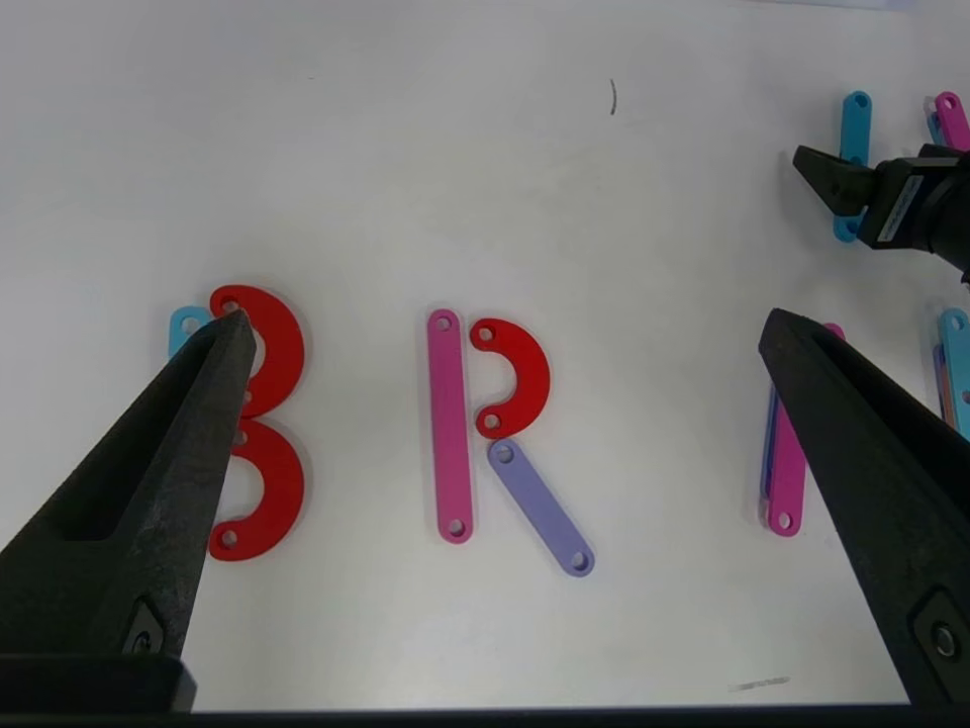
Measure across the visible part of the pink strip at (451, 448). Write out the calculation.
Actual size ≈ 13.0 cm
Edges: (444, 309), (456, 543)
Size in pixels = √((456 - 444)² + (543 - 309)²) = 234 px
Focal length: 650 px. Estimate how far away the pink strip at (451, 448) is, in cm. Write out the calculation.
Distance = focal length × actual size / size in pixels = 650 × 13.0 / 234 = 36.1 cm
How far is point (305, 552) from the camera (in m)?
0.34
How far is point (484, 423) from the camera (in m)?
0.37
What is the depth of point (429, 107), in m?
0.41
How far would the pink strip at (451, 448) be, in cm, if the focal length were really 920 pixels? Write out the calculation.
Distance = focal length × actual size / size in pixels = 920 × 13.0 / 234 = 51.1 cm
